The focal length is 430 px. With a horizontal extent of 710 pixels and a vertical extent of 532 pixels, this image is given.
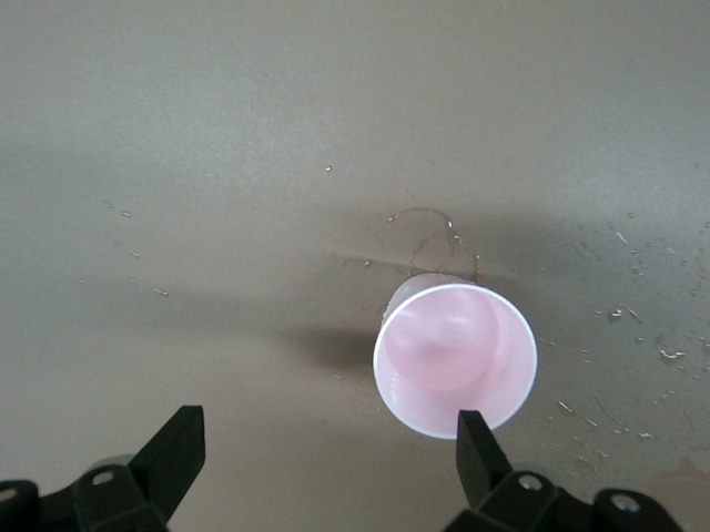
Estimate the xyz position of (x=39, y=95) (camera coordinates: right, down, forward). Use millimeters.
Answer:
(-197, -108, 263)

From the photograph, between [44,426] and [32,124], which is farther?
[44,426]

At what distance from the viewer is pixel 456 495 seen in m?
0.308

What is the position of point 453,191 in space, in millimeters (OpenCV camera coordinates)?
(59, -50, 268)

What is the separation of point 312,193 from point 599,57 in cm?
18.9

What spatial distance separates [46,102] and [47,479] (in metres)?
0.265

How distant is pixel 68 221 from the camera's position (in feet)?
0.910

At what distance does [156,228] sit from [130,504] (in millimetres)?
217

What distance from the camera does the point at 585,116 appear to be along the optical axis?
25.8 cm

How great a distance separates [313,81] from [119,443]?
284mm

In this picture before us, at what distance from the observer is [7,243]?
11.06 inches

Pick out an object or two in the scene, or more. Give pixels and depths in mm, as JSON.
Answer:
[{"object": "cup", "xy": [455, 359], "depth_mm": 278}]

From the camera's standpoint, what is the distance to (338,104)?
0.260 metres

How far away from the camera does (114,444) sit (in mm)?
307

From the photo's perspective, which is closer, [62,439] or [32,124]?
[32,124]

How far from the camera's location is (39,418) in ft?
0.999

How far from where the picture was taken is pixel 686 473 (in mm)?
300

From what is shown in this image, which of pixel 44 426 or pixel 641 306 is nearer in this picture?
pixel 641 306
